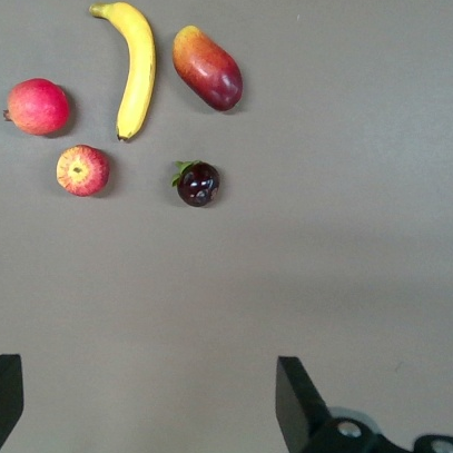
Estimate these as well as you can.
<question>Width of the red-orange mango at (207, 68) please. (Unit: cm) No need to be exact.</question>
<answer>Somewhere near 6cm.</answer>
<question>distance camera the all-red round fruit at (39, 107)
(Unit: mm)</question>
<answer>I'd say 558mm.</answer>
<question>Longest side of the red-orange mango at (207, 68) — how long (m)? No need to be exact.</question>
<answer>I make the red-orange mango at (207, 68) about 0.12m.</answer>
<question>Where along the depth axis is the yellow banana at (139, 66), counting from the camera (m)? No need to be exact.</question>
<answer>0.57m, roughly.</answer>
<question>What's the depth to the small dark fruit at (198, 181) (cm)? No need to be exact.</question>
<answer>57cm.</answer>
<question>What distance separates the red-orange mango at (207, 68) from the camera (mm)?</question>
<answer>Close to 550mm.</answer>
